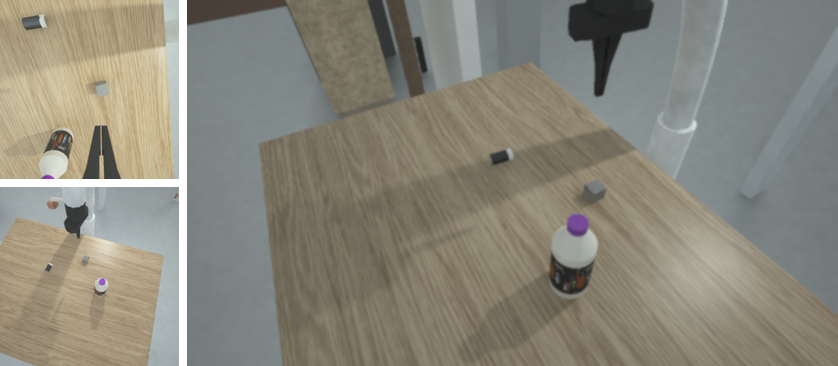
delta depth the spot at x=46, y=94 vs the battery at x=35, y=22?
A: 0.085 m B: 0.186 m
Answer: A
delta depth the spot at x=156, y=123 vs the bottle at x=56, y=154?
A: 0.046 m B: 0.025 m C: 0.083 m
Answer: C
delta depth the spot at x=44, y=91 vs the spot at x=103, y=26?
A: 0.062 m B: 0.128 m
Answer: A
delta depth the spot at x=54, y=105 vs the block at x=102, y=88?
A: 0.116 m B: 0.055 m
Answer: B
